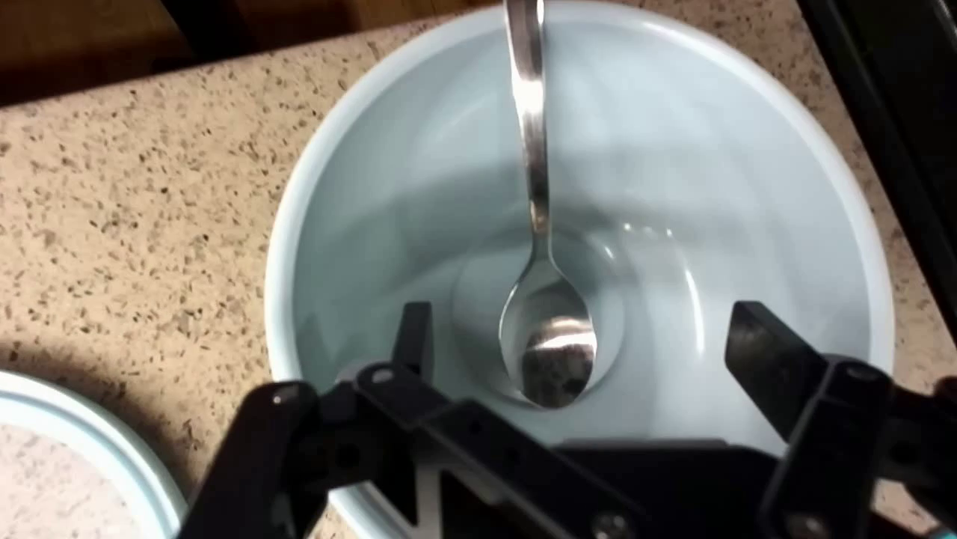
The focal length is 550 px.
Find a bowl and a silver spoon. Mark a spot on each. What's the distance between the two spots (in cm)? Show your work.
Bowl: pixel (712, 215), depth ≈ 20.4 cm
Silver spoon: pixel (546, 332), depth ≈ 20.7 cm
Difference in the image plane ≈ 7.5 cm
Depth difference = 20.7 - 20.4 = 0.3 cm
Total distance = sqrt(difference in the image plane^2 + depth difference^2) = sqrt(7.5^2 + 0.3^2) = 7.5 cm
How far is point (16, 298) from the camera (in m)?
0.215
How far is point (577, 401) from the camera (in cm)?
22.6
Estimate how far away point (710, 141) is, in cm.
19.2
